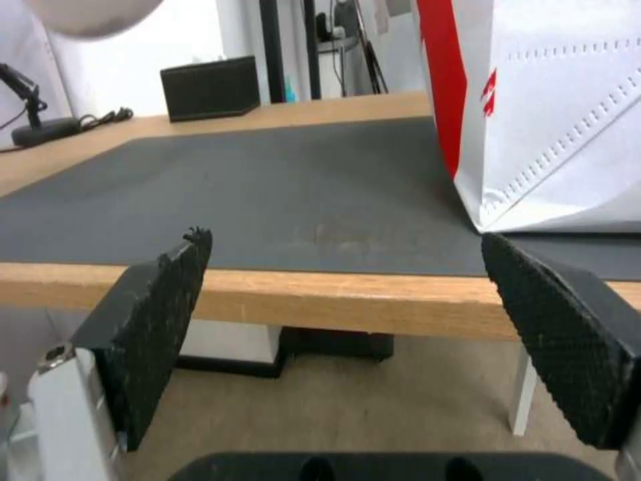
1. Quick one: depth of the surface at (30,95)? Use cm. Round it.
82 cm
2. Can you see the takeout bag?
yes
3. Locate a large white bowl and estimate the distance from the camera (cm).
not in the image
